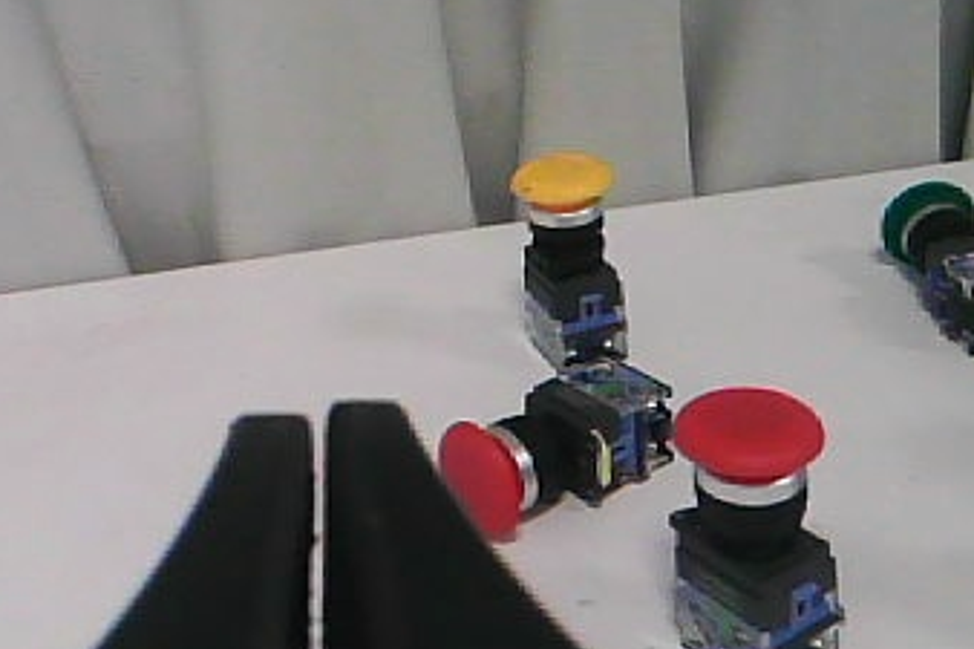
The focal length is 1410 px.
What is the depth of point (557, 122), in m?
0.662
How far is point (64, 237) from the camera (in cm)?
67.7
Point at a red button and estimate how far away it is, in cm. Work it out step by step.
Pixel: (753, 436)
Endpoints: (675, 435), (822, 435)
Size in the image = 822 - 675 = 147 px
True size ≈ 3.6 cm
Depth = focal length · true size / size in the image = 1410 · 3.6 / 147 = 34.5 cm
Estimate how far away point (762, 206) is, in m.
0.664
